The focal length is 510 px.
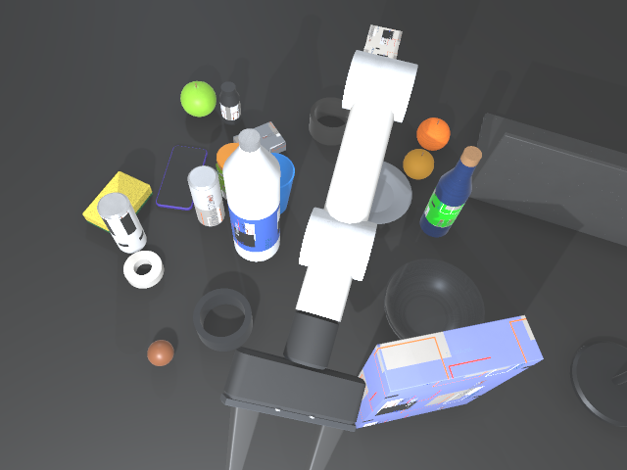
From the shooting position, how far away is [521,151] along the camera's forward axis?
874mm

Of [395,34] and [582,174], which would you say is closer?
[582,174]

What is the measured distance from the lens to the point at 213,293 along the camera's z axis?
34.35 inches

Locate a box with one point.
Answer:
(444, 368)

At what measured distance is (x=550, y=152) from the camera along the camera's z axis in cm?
85.1

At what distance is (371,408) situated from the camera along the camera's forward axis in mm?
686

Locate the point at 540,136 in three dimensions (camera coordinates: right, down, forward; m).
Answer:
(0.510, -0.221, 1.139)

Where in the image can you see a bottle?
(253, 198)

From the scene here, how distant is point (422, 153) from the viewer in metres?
1.024

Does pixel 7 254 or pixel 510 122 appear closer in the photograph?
pixel 7 254

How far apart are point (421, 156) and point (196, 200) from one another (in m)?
0.458

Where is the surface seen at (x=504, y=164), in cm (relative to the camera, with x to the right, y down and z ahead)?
(34.8, -12.8, 92.4)

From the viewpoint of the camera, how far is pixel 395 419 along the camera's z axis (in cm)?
83.3

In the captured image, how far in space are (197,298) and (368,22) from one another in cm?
84.8

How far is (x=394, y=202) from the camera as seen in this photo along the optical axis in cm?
103.7

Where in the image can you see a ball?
[160,352]

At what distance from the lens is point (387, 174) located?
3.490 ft

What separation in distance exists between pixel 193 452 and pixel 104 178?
56.5 cm

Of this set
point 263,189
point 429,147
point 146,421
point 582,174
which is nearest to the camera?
point 263,189

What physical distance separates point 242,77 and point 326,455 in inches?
36.98
